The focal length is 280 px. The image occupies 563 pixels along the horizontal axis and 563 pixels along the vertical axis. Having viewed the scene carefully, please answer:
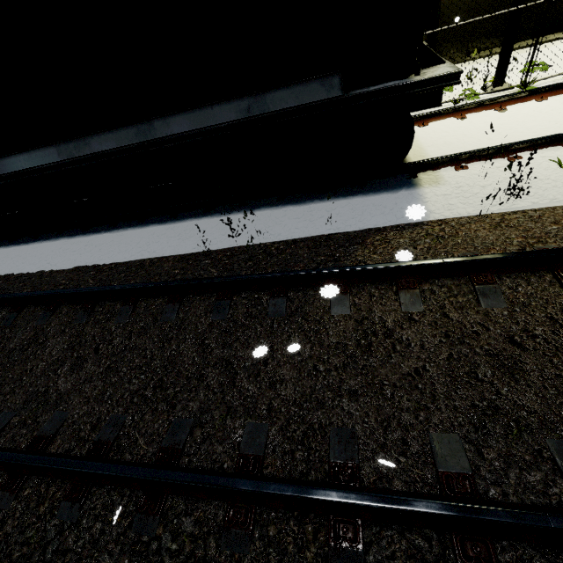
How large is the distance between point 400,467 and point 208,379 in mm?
1824

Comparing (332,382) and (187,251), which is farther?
(187,251)

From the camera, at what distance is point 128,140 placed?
4.36 meters

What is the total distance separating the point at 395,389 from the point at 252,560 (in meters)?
1.55

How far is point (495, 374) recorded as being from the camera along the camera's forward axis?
89.2 inches

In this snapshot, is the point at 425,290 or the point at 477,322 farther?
the point at 425,290

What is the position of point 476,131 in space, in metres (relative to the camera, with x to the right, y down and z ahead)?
(3.56, -2.74, 5.14)

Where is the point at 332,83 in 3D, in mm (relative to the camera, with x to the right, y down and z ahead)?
(644, -2526, 3584)

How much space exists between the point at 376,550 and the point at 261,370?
151 centimetres

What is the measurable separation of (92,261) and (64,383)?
2.71 metres

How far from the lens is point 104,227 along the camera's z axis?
588 centimetres

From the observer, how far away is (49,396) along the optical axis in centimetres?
315

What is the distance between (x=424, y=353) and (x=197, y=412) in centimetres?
214

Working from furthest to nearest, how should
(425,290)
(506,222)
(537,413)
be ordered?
(506,222)
(425,290)
(537,413)

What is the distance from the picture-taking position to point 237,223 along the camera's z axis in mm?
4820

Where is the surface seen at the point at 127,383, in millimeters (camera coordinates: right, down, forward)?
(-1649, 1101, 3023)

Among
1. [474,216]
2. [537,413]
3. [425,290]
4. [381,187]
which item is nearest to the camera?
[537,413]

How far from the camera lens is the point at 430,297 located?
9.53 feet

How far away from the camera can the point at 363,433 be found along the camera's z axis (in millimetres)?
2180

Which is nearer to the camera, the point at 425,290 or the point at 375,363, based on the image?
the point at 375,363

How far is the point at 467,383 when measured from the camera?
89.3 inches

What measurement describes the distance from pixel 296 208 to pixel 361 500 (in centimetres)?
391

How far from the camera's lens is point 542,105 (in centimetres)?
525
